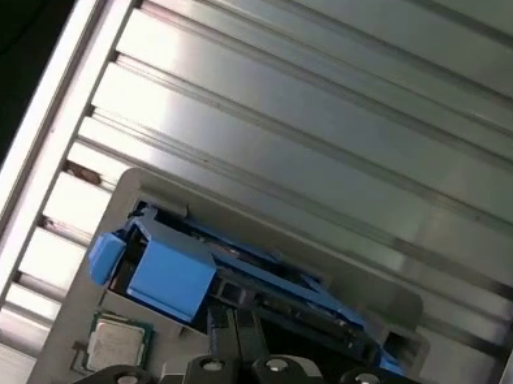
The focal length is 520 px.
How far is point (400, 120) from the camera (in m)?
0.35
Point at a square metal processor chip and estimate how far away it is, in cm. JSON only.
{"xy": [119, 339], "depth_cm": 31.7}
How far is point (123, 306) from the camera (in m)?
0.32
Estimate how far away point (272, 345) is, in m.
0.19
